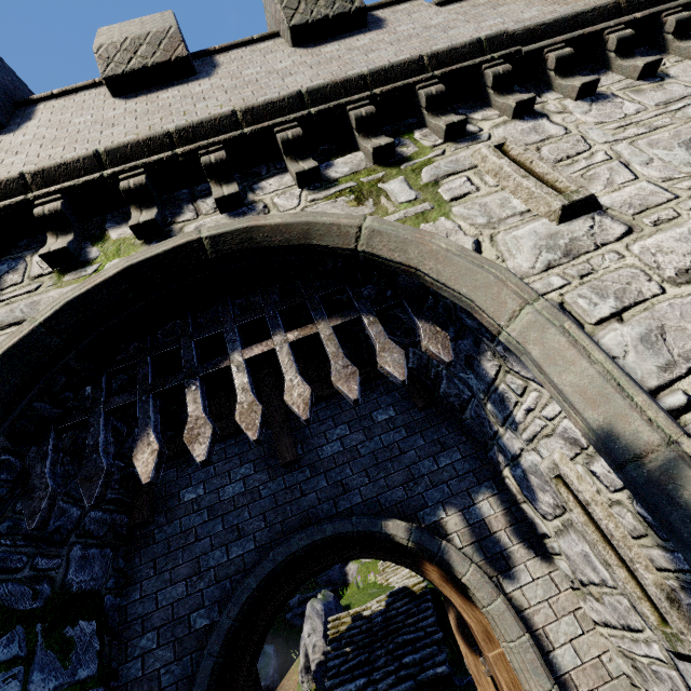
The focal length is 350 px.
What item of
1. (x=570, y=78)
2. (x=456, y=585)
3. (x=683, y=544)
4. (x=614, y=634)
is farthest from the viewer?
(x=570, y=78)

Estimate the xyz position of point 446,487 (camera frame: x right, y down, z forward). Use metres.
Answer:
(1.32, 1.86, 4.52)

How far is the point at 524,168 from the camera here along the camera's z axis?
12.7ft

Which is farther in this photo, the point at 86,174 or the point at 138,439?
the point at 86,174

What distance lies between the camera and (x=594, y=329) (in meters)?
2.69

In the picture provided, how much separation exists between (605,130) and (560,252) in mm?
2424

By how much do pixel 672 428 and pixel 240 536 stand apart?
4.56m

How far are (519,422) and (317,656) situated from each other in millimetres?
13355

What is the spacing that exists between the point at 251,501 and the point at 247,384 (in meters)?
2.14

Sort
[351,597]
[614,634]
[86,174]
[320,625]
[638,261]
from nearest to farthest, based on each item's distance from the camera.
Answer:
1. [638,261]
2. [614,634]
3. [86,174]
4. [320,625]
5. [351,597]

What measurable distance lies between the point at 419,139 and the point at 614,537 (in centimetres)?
477

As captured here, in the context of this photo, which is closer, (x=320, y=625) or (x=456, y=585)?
(x=456, y=585)

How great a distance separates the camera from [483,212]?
11.9 ft

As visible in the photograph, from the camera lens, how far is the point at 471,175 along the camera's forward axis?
158 inches

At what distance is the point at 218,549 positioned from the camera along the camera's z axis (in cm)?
444

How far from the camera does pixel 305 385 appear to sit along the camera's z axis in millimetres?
3408

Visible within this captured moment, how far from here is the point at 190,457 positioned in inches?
204

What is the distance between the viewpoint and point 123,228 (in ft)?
14.0

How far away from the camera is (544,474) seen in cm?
335

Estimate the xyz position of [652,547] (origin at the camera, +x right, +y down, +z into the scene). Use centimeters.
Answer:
(216, 142, 243)

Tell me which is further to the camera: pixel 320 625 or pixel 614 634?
pixel 320 625

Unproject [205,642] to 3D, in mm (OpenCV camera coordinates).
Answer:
(-1585, 3371, 3916)

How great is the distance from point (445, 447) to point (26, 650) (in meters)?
4.73
